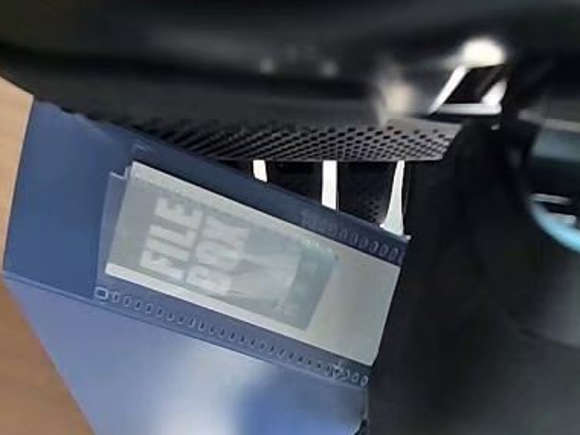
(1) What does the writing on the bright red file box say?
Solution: The box is blue; its label says "FILE BOX".
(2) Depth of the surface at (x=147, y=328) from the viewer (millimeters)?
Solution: Around 90 mm
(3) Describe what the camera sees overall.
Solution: A blue file box with a clear pocket on its spine lies tilted on a brown surface. A label inside the pocket has large pale lettering. Black parts, probably the gripper's, cover the top and right of the view, with a perforated edge along the top.
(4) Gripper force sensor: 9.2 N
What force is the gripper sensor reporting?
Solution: 9.2 N
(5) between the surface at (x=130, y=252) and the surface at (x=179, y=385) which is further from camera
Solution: The surface at (x=179, y=385)
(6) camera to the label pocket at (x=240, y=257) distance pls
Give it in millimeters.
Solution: Around 89 mm
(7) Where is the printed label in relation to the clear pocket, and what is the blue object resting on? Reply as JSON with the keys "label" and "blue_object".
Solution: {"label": "in the clear pocket", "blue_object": "on a brown surface"}
